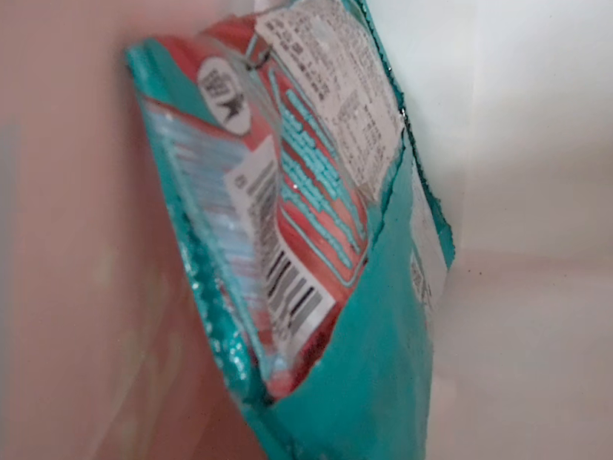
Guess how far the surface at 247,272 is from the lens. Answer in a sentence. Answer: Looking through the camera, the surface at 247,272 is about 9.6 cm away.
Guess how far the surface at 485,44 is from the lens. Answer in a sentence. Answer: Looking through the camera, the surface at 485,44 is about 21.9 cm away.
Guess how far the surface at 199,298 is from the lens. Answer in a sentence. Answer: Looking through the camera, the surface at 199,298 is about 8.9 cm away.
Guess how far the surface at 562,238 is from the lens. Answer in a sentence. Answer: Looking through the camera, the surface at 562,238 is about 23.1 cm away.
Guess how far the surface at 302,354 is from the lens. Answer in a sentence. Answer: Looking through the camera, the surface at 302,354 is about 9.9 cm away.
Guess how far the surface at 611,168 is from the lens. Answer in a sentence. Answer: Looking through the camera, the surface at 611,168 is about 22.4 cm away.
